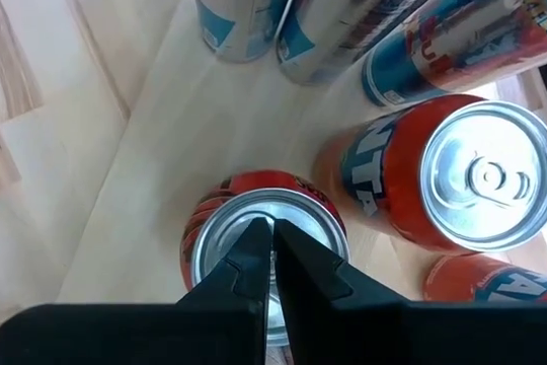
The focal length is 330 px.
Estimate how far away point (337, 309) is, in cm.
5.5
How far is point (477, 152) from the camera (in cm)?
11.7
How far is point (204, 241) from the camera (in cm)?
11.8
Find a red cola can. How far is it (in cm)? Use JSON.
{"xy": [269, 194], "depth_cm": 11.9}
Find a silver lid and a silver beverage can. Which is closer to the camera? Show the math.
Silver lid: pixel (492, 163), depth ≈ 11.8 cm
Silver beverage can: pixel (240, 21), depth ≈ 16.8 cm
Depths: 11.8 < 16.8
Closer to the camera: silver lid
